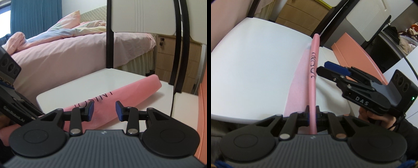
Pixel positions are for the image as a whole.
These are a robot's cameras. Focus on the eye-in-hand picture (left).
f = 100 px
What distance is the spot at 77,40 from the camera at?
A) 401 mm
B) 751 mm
A
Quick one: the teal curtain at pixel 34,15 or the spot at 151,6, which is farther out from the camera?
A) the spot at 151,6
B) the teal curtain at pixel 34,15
B
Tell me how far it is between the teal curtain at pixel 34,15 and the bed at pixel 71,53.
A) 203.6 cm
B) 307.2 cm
B
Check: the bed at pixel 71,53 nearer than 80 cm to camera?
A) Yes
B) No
A
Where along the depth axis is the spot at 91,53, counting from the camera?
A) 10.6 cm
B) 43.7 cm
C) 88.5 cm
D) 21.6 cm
B
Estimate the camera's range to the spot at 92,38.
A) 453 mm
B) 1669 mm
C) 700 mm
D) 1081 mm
A
